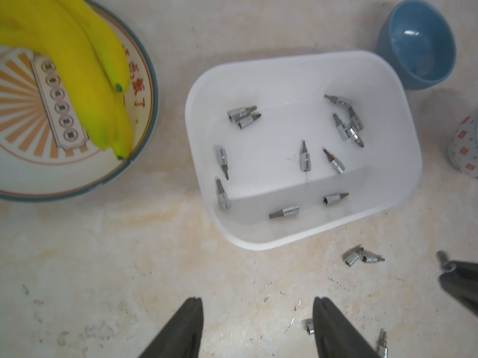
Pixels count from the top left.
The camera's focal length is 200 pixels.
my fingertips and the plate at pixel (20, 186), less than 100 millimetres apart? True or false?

False

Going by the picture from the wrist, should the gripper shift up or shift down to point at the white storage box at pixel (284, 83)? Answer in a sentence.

Seen from the hand camera, aiming at the white storage box calls for a shift up.

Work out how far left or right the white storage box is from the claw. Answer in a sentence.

The side offset from the fingertips to the white storage box works out to 39 millimetres to the right.

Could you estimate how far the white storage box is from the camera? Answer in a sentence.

From the viewpoint of this photo, the white storage box is 225 millimetres away.

